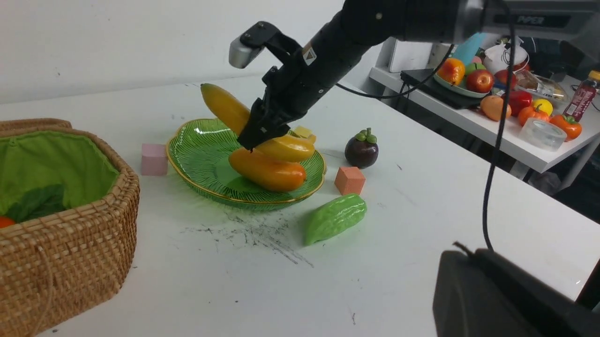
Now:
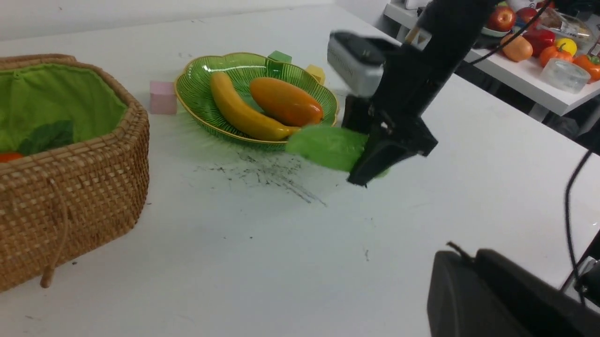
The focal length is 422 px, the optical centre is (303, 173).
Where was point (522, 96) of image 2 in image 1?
[503, 153]
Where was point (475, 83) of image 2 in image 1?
[457, 142]
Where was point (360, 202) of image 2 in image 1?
[346, 263]
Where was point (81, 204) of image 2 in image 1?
[67, 270]
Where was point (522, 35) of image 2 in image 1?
[500, 96]
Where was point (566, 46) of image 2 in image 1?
[543, 106]
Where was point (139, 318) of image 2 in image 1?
out of view
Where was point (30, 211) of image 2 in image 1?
[14, 279]
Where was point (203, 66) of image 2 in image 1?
[195, 129]
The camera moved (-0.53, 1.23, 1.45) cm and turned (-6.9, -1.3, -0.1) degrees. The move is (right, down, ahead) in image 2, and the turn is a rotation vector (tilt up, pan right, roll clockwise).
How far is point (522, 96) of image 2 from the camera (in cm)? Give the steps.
In image 1: (503, 153)
Lens distortion: small
Without the rotation = (503, 153) rotated by (6.9, 1.3, 0.1) degrees = (518, 101)
Shift in y = 101 - 96 = 5 px, too small to triangulate
Depth ≈ 112.3 cm
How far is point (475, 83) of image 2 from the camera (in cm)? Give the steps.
In image 1: (457, 142)
Lens distortion: small
Without the rotation = (457, 142) rotated by (6.9, 1.3, 0.1) degrees = (471, 90)
Shift in y = 90 - 83 = 7 px, too small to triangulate
Depth ≈ 121.0 cm
